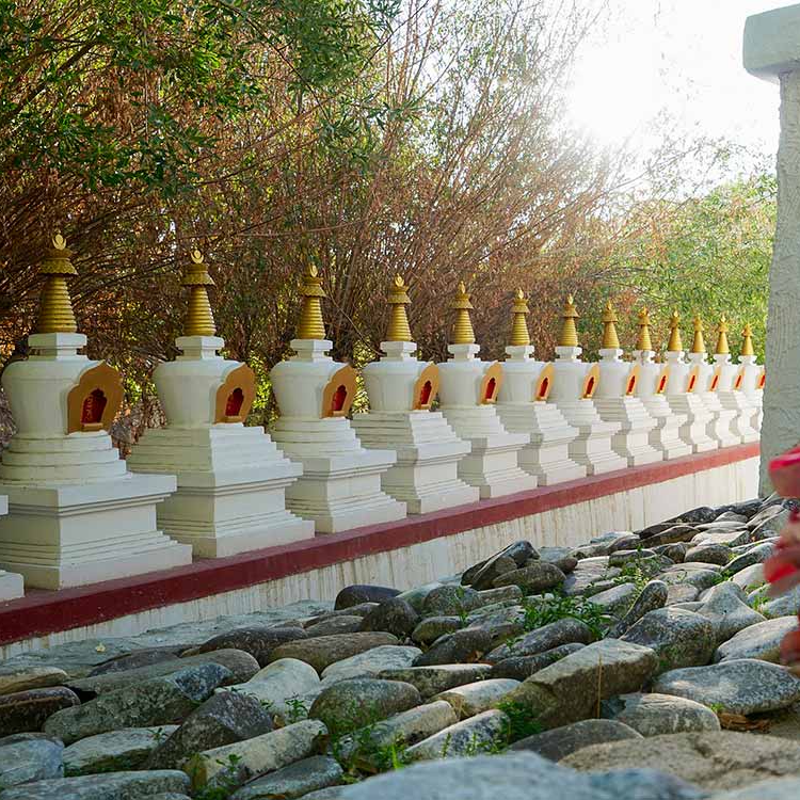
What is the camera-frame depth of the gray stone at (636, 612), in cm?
366.8
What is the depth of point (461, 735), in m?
2.47
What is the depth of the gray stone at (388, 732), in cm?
266.2
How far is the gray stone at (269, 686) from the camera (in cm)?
332.8
